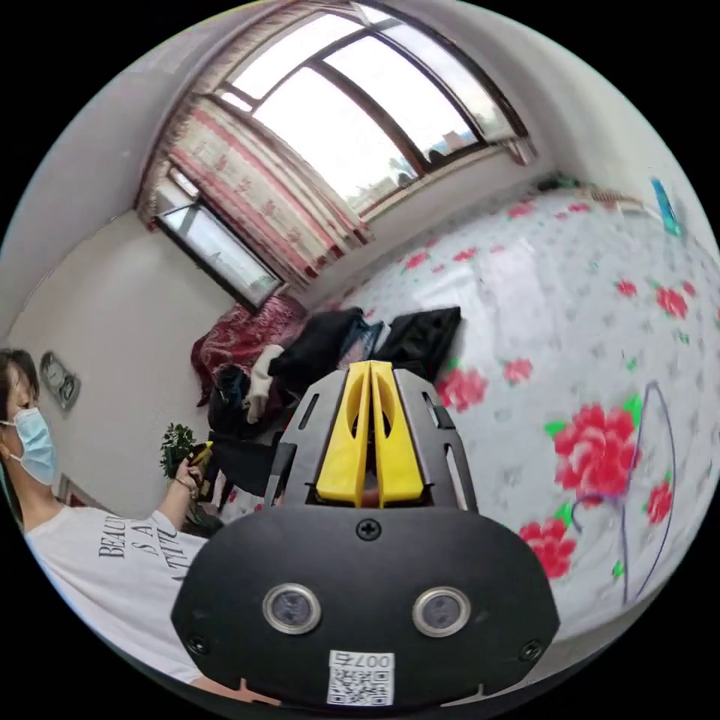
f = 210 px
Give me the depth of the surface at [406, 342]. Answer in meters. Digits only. 0.64
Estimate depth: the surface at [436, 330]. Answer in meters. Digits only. 0.59
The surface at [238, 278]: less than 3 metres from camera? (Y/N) Y
